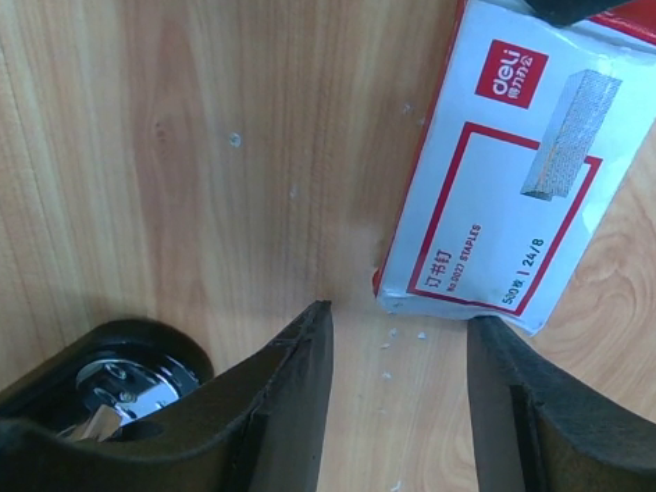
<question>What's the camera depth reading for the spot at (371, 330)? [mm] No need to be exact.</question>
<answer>156 millimetres</answer>
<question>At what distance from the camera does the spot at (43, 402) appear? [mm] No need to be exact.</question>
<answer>179 millimetres</answer>
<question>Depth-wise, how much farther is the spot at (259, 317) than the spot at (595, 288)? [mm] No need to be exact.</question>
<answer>23 millimetres</answer>
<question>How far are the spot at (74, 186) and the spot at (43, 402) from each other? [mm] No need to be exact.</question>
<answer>70 millimetres</answer>
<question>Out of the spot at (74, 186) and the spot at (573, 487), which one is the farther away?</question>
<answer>The spot at (74, 186)</answer>
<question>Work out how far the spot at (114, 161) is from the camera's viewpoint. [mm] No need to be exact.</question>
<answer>139 millimetres</answer>
